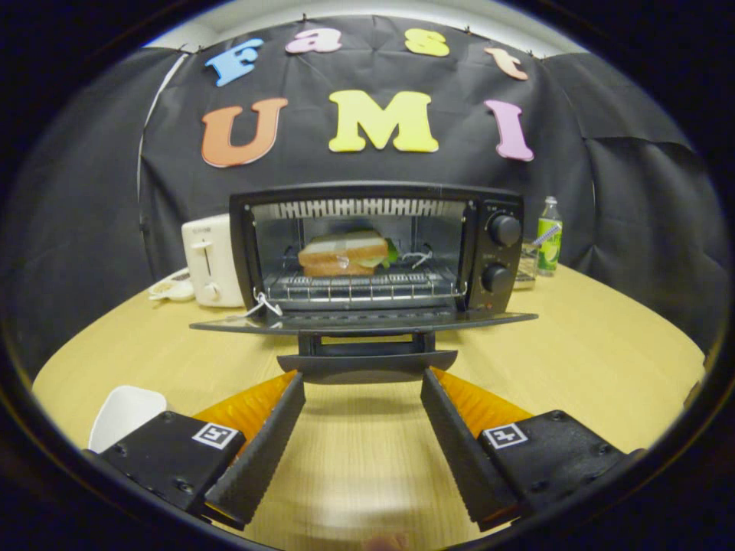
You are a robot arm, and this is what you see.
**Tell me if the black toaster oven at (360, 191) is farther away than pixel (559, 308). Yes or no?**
No

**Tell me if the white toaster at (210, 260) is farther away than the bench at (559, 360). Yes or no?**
Yes

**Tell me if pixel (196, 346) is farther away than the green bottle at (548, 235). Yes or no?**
No

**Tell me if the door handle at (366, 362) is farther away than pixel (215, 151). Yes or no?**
No

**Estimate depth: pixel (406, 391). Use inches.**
8 in

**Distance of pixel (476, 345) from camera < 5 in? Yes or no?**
No

